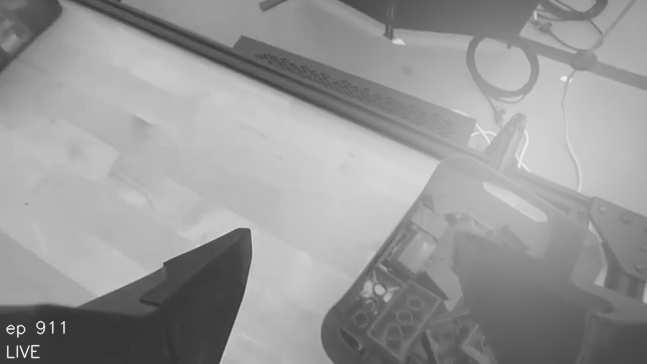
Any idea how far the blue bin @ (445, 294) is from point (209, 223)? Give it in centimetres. 24.6
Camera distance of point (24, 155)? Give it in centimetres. 39.9
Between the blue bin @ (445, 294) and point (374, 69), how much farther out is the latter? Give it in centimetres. 116.6
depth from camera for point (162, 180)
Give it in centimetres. 37.5
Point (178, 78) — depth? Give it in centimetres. 42.6
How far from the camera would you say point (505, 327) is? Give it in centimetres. 8.1
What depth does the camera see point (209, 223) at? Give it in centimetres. 35.3
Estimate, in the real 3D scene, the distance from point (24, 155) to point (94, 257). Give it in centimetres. 17.6
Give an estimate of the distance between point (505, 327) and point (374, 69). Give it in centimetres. 147.5
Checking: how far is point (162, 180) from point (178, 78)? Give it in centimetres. 14.4
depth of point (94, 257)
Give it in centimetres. 34.8
